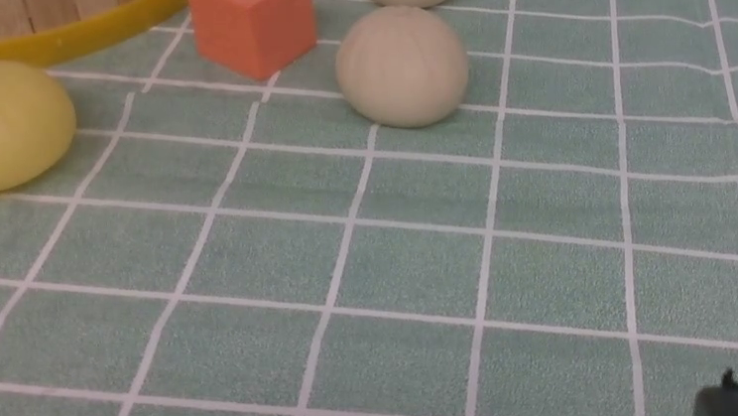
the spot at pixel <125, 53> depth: 43.9cm.
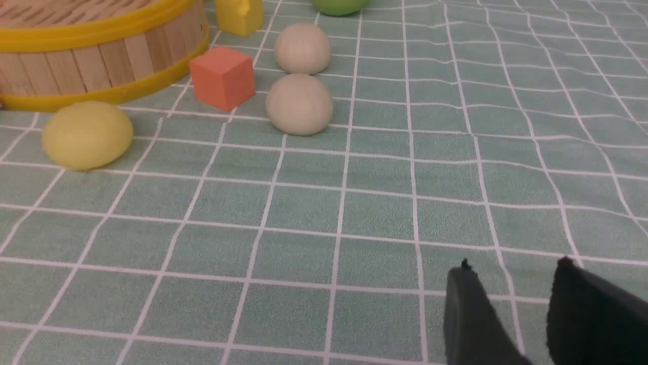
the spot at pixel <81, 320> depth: 24.8cm.
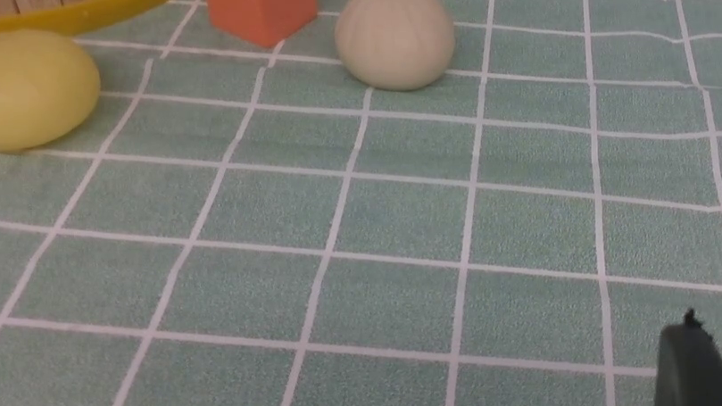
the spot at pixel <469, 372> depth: 24.5cm.
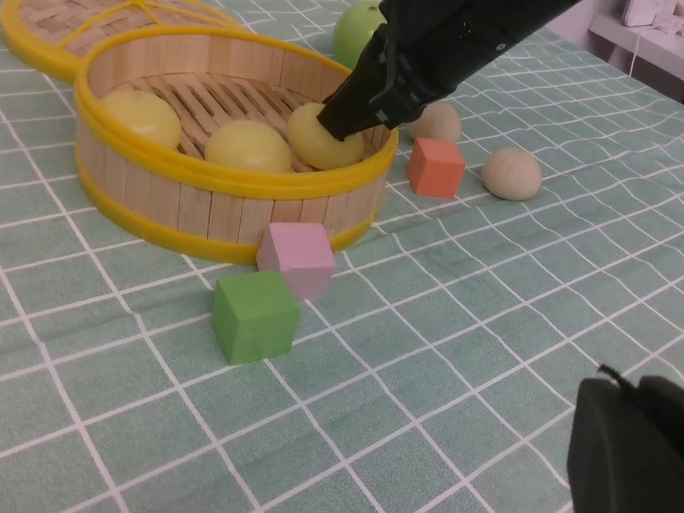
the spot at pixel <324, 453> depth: 31.5cm.
